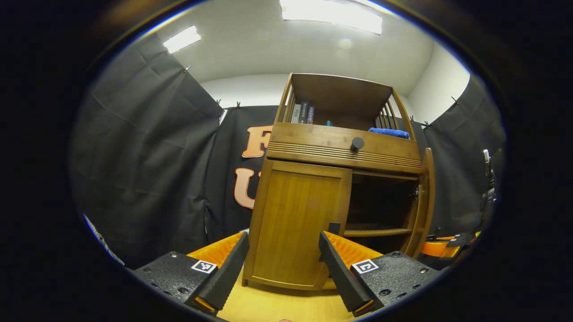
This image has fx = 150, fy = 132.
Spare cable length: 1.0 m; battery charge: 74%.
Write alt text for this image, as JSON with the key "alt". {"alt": "Fisheye view of a wooden cabinet between two gripper fingers, with dark curtains behind it"}
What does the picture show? A fisheye camera view shows a gripper in front of a brown wooden cabinet, with dark curtains and large letters behind it.
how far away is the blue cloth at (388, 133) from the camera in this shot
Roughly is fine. 16 in
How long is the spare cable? 1.0 m
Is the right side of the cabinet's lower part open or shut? Open
